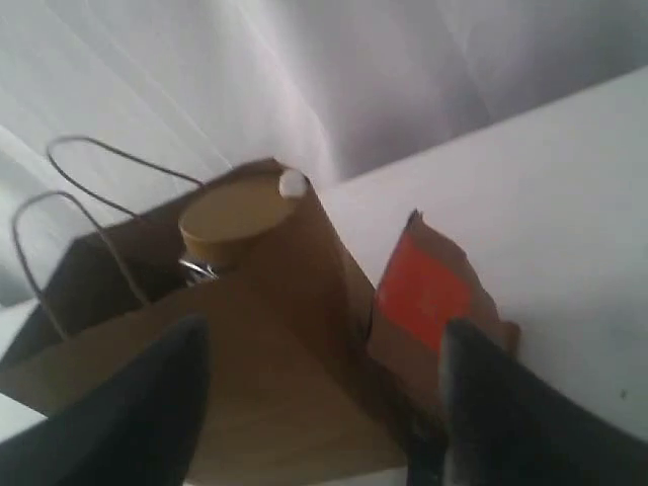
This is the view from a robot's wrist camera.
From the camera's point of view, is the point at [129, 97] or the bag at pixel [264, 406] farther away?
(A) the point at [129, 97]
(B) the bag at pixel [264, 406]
(A)
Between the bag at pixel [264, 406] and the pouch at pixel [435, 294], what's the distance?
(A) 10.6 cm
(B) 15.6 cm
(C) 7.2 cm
(B)
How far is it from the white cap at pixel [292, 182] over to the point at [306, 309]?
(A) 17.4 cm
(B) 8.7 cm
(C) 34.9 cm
(B)
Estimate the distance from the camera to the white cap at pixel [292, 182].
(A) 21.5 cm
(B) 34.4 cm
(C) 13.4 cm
(B)
